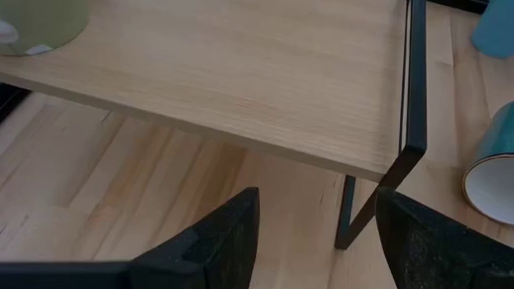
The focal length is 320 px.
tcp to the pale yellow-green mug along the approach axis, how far 0.107 meters
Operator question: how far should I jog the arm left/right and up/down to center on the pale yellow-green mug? Left by 0.165 meters / up by 0.072 meters
